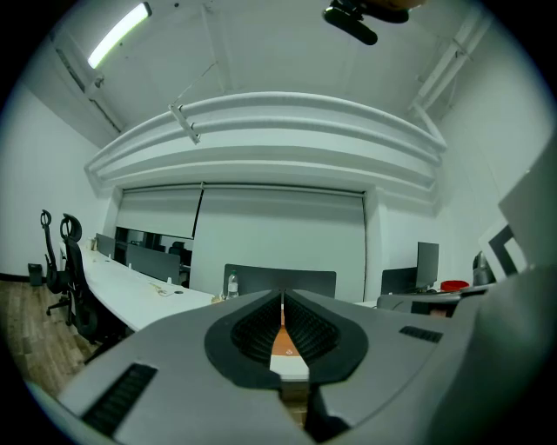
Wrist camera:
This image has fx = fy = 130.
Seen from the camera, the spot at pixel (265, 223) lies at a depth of 1.21 metres.
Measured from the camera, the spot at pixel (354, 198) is 1.25 metres away.
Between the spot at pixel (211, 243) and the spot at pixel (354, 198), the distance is 1.51 metres.
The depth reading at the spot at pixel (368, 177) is 1.08 metres.
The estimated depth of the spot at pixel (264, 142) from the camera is 1.05 metres.
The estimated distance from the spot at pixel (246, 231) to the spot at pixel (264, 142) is 0.82 metres.
